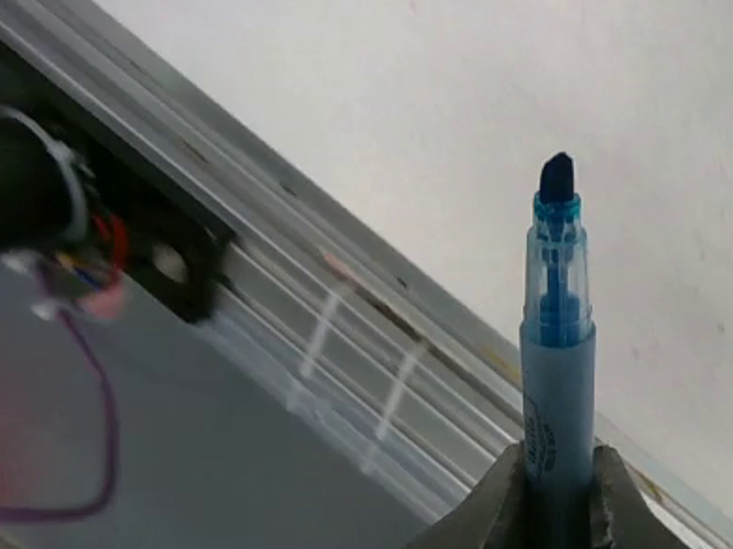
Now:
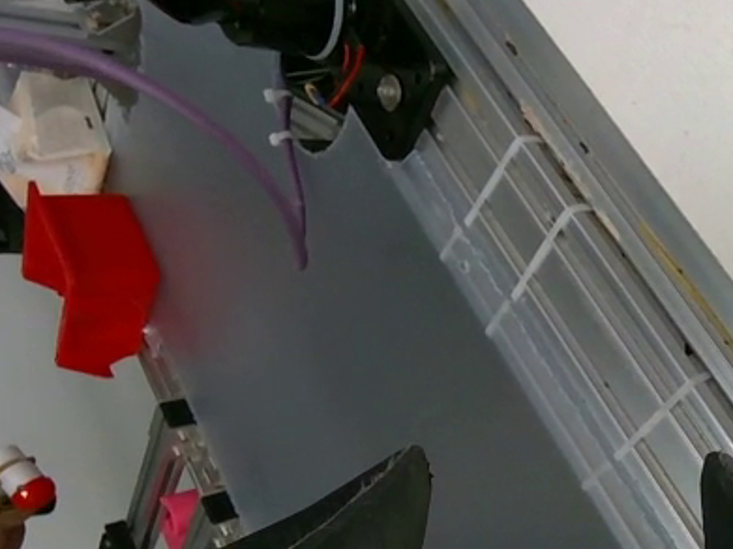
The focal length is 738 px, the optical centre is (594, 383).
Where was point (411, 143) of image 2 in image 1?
[211, 303]
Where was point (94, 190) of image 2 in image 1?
out of view
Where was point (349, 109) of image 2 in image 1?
[127, 278]
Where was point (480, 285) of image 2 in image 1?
[341, 431]
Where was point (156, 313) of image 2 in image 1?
out of view
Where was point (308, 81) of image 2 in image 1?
[62, 256]
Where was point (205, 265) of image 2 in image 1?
[6, 437]
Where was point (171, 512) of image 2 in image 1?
out of view
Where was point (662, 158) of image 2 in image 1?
[489, 303]
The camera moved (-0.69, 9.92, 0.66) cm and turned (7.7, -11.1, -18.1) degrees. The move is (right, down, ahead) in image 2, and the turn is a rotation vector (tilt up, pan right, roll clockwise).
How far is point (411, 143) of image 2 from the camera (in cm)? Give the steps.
Same point in image 1: (211, 303)
Lens distortion: small
With the camera's turn undone = (211, 303) rotated by (-7.7, 11.1, 18.1) degrees = (404, 319)
Disparity in y = 319 - 143 = 176 px
Pixels from centre = 319 - 383 = -64 px
Depth = (focal length * move down - pixels from centre * move ahead) / disparity = (738 * 9.92 - (-64) * 0.66) / 176 = (7320.96 - (-42.24)) / 176 = 7363.2 / 176 = 41.8 cm
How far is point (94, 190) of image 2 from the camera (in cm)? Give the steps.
Same point in image 1: out of view, so can't triangulate
Depth by eye ≈ 76.1 cm
